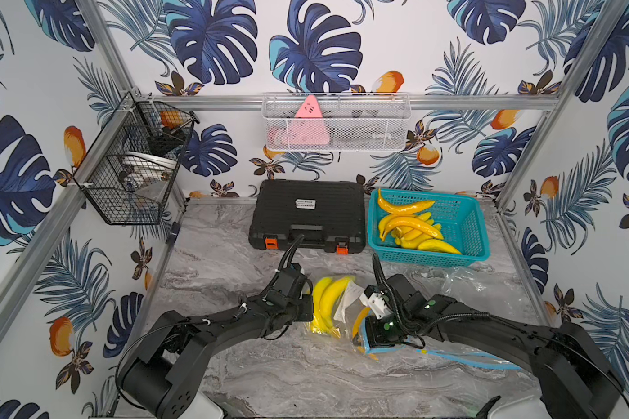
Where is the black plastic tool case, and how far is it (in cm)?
(305, 216), 110.3 cm
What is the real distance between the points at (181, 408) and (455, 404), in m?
0.645
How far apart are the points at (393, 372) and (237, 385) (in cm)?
39.7
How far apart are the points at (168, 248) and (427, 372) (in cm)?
91.3
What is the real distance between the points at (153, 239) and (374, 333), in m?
0.787
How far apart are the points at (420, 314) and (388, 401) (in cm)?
29.2
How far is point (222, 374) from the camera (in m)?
0.854
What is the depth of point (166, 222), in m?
1.184
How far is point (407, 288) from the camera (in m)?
0.701
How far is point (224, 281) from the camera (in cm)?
102.8
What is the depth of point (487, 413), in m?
0.664
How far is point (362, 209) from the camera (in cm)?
114.8
